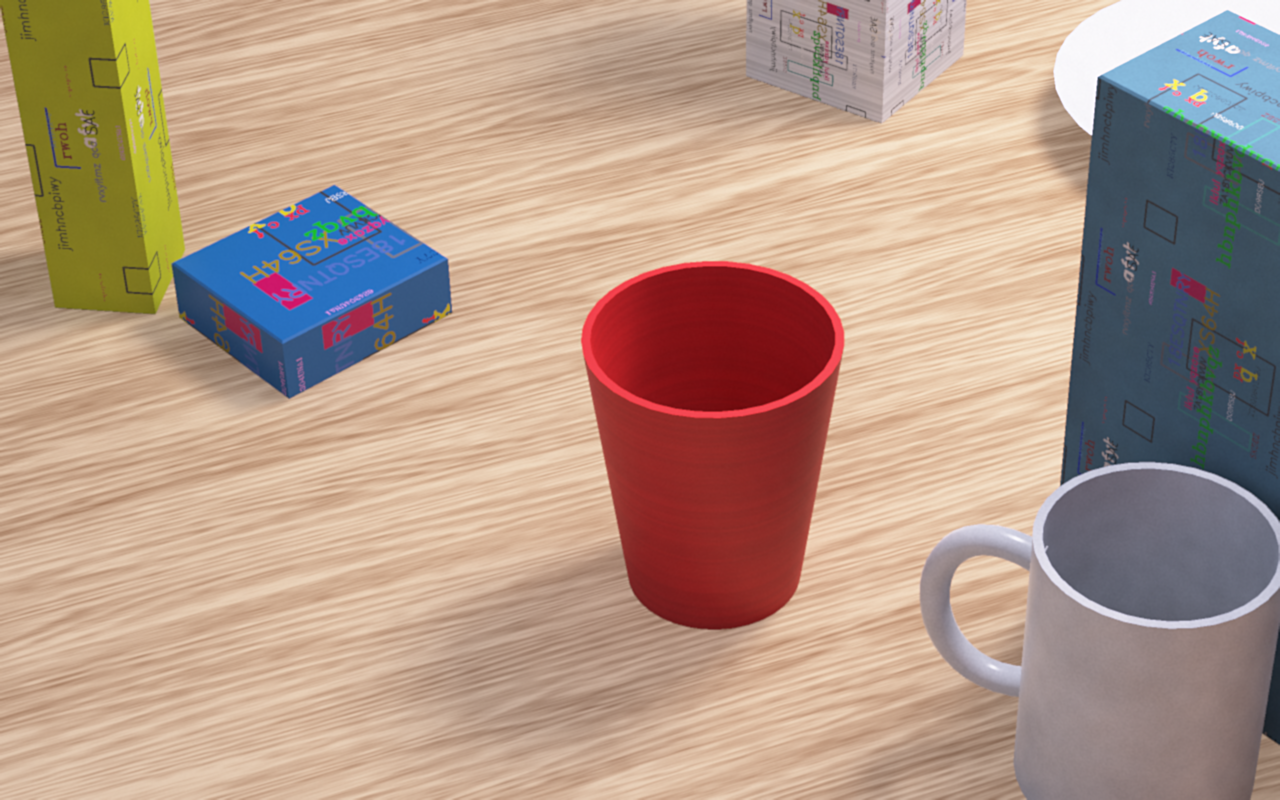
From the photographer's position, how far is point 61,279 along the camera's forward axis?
1118 mm

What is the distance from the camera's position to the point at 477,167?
1203 mm

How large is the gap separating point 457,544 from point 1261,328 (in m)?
0.309

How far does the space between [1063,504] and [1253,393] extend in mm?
68

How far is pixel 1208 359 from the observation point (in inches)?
34.19

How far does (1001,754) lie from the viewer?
0.920 meters

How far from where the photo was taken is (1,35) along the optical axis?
1299 millimetres

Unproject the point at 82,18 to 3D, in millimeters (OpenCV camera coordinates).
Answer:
(-206, -141, 1041)

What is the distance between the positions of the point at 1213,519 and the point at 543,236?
1.204ft

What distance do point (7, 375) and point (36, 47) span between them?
13.0 cm

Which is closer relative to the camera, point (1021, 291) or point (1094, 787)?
point (1094, 787)

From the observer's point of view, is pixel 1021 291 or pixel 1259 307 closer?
pixel 1259 307

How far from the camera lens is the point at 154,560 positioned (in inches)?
39.58

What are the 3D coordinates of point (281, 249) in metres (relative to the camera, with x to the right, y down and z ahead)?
(-0.141, -0.059, 1.109)

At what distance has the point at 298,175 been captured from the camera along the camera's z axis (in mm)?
1201

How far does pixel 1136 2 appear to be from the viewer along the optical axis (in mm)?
1256

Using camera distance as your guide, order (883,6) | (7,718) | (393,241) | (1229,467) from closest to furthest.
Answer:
(1229,467) < (7,718) < (393,241) < (883,6)
